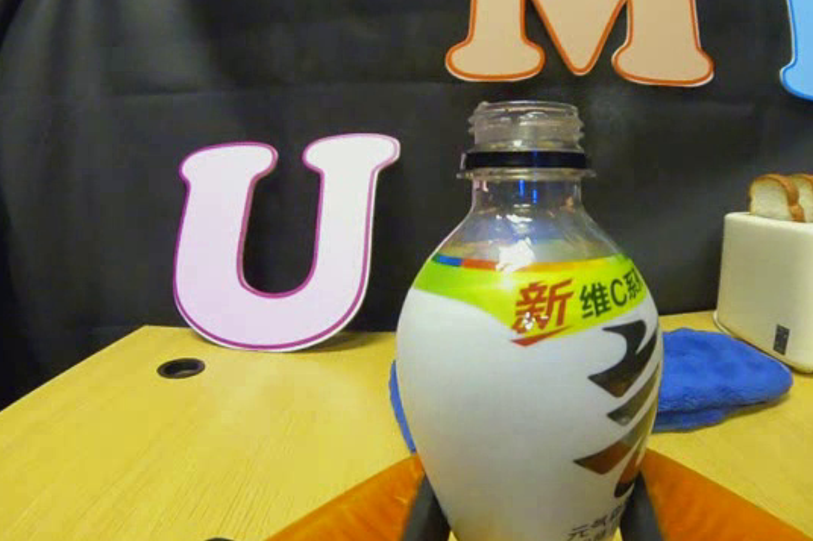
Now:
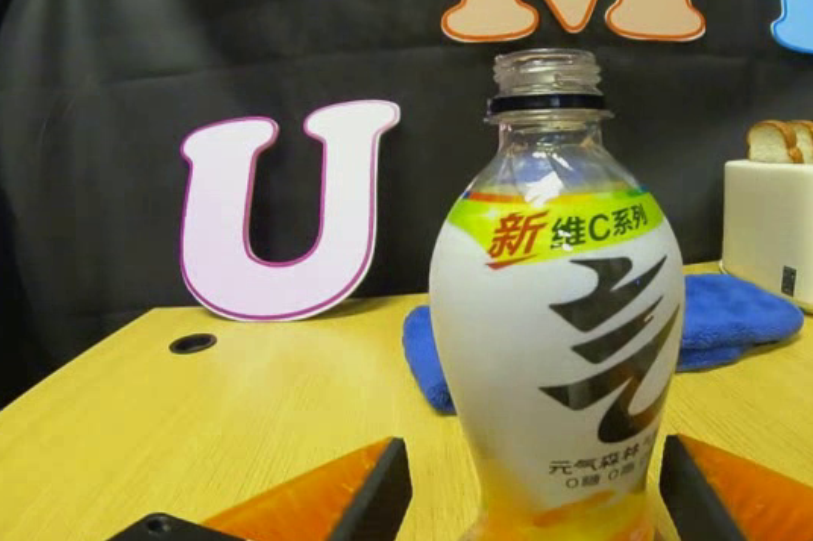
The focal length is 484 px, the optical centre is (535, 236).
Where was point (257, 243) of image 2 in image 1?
[250, 271]
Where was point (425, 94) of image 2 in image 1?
[425, 132]
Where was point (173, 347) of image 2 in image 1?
[161, 370]
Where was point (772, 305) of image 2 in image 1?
[762, 366]
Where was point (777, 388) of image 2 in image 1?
[758, 451]
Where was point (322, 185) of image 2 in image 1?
[318, 218]
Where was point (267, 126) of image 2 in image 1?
[267, 153]
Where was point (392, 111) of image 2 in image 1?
[391, 147]
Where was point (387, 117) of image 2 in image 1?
[386, 153]
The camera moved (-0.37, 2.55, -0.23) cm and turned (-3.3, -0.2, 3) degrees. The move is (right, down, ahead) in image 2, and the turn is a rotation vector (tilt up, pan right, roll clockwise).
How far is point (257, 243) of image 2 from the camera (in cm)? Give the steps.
Match in image 1: (250, 271)
Lens distortion: too large to triangulate
Depth ≈ 53.3 cm
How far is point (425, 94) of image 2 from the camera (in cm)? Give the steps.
Match in image 1: (425, 132)
Lens distortion: too large to triangulate
Depth ≈ 55.3 cm
